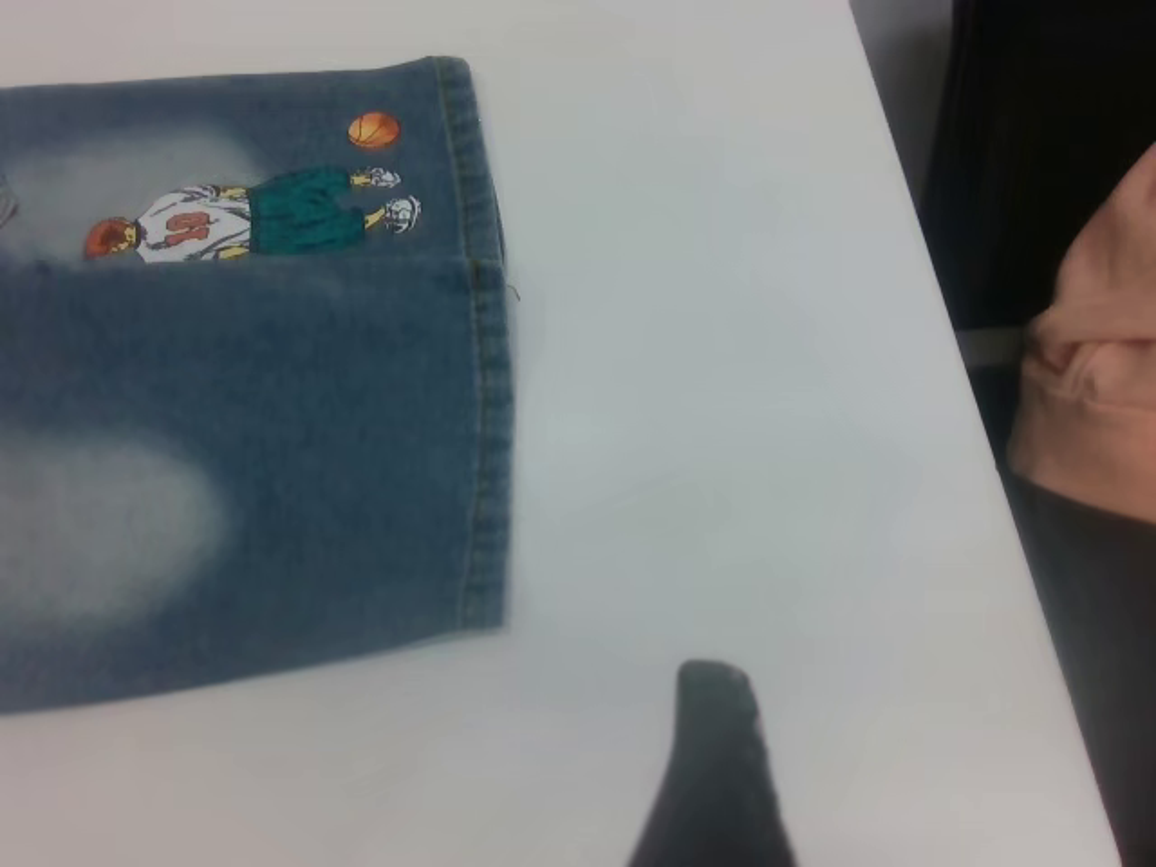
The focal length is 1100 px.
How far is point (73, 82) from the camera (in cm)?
64.1
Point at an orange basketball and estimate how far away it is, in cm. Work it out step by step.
Position in the image: (374, 130)
Edge pixels: (349, 130), (398, 130)
Size in the image = 398 - 349 = 49 px
Actual size ≈ 2.7 cm
Depth = focal length · actual size / size in the image = 1100 · 2.7 / 49 = 60.6 cm
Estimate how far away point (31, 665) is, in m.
0.438
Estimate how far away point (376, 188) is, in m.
0.580
